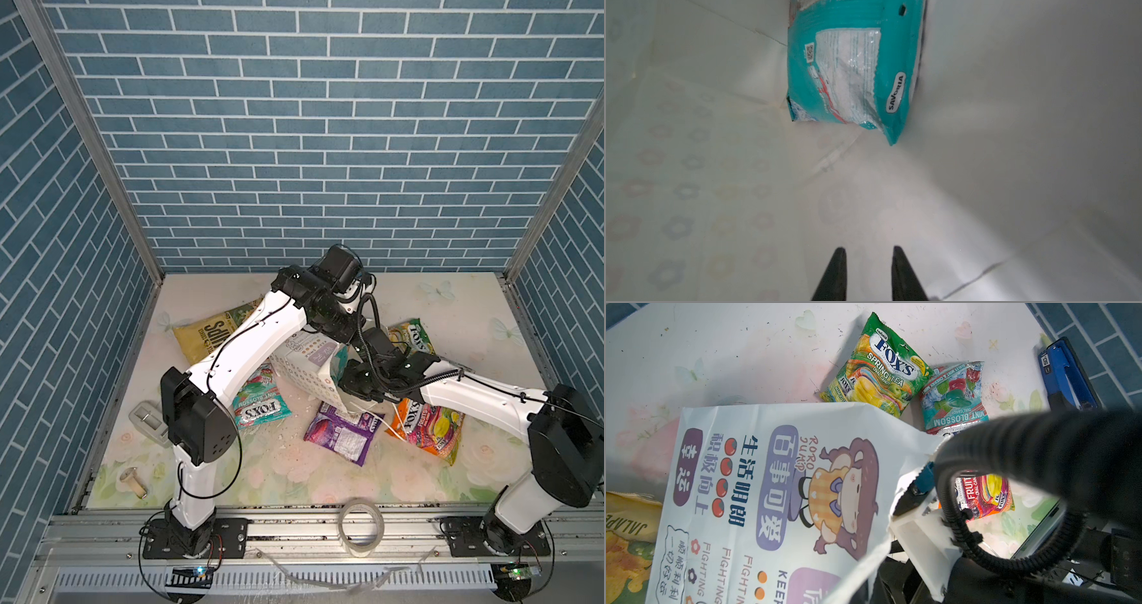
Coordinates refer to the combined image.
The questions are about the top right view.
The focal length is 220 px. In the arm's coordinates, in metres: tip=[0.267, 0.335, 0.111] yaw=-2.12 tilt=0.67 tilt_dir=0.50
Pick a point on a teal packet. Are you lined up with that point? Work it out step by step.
Teal packet: pixel (853, 42)
Spot straight below the gripper: (927, 189)
Error right in the picture ≈ -0.039 m
Error up in the picture ≈ 0.097 m
Picture right, in the arm's axes = (cos(yaw), sin(yaw)) = (cos(-2.12), sin(-2.12)) = (-0.522, -0.853)
Picture up, in the arm's axes = (-sin(yaw), cos(yaw)) = (0.853, -0.522)
Move = error right * picture right + error up * picture up = -0.039 * (-0.522, -0.853) + 0.097 * (0.853, -0.522) = (0.103, -0.017) m
Target = tip + move = (0.267, 0.335) + (0.103, -0.017) = (0.370, 0.318) m
Distance to move = sqrt(0.103^2 + (-0.017)^2) = 0.104 m
Lined up (within 0.02 m)? 0.104 >= 0.02, so no
